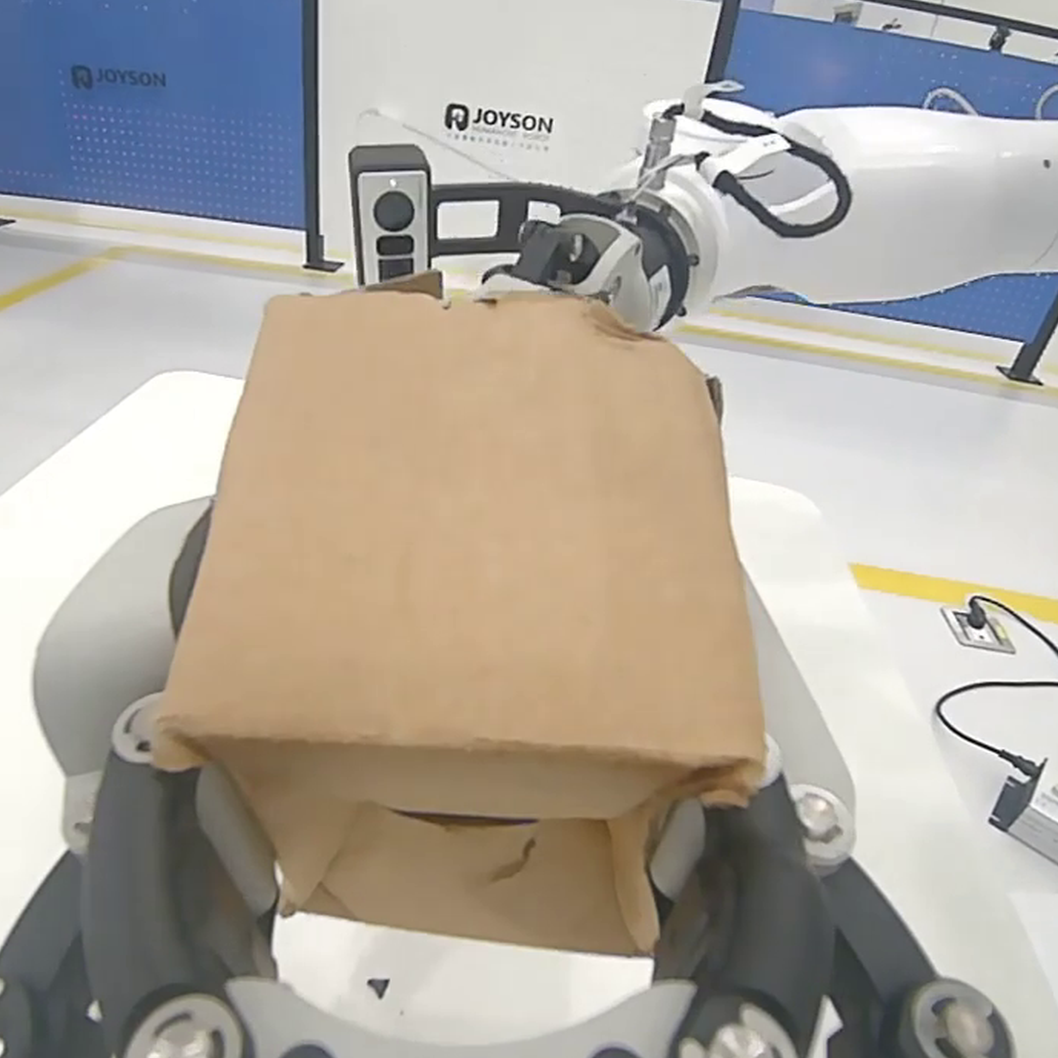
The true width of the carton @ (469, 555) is 70 mm.
